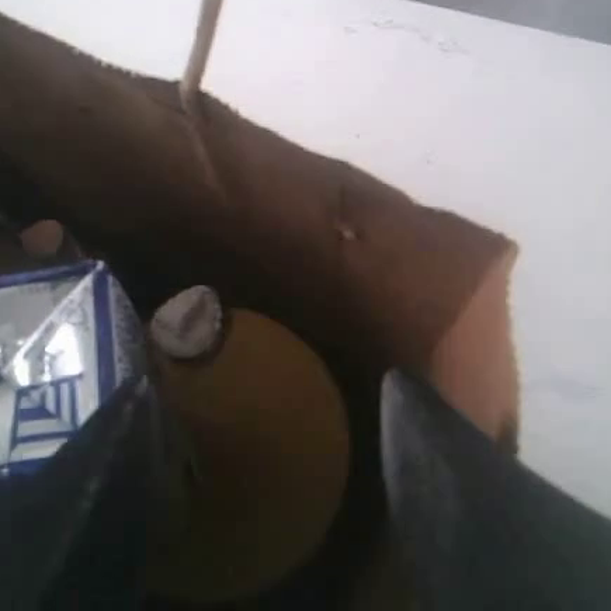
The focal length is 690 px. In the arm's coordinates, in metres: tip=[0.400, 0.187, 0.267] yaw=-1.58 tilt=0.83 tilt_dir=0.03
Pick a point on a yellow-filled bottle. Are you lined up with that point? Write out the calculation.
Yellow-filled bottle: at (259, 458)
Spot straight below the gripper: (269, 505)
Error right in the picture: about -0.003 m
Error up in the picture: about 0.013 m
Picture right, in the arm's axes = (cos(yaw), sin(yaw)) = (cos(-1.58), sin(-1.58)) = (-0.009, -1.000)
Picture up, in the arm's axes = (-sin(yaw), cos(yaw)) = (1.000, -0.009)
Move = error right * picture right + error up * picture up = -0.003 * (-0.009, -1.000) + 0.013 * (1.000, -0.009) = (0.013, 0.003) m
Goal = tip + move = (0.400, 0.187) + (0.013, 0.003) = (0.413, 0.190) m
Distance to move = sqrt(0.013^2 + 0.003^2) = 0.013 m
Lined up (within 0.02 m)? 0.013 < 0.02, so yes
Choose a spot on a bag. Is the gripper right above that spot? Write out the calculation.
Bag: at (92, 134)
Spot straight below the gripper: (269, 505)
Error right in the picture: about -0.047 m
Error up in the picture: about 0.086 m
Picture right, in the arm's axes = (cos(yaw), sin(yaw)) = (cos(-1.58), sin(-1.58)) = (-0.009, -1.000)
Picture up, in the arm's axes = (-sin(yaw), cos(yaw)) = (1.000, -0.009)
Move = error right * picture right + error up * picture up = -0.047 * (-0.009, -1.000) + 0.086 * (1.000, -0.009) = (0.086, 0.046) m
Goal = tip + move = (0.400, 0.187) + (0.086, 0.046) = (0.486, 0.233) m
Distance to move = sqrt(0.086^2 + 0.046^2) = 0.098 m
Lined up (within 0.02 m)? 0.098 >= 0.02, so no
